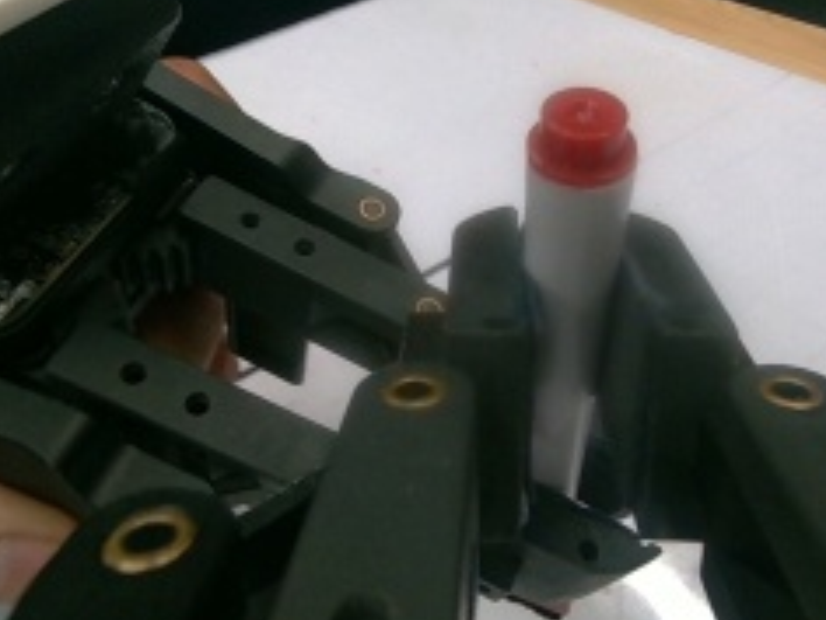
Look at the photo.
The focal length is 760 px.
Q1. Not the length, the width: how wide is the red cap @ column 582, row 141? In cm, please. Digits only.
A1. 1.3

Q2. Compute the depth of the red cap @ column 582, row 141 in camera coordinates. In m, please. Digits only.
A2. 0.092

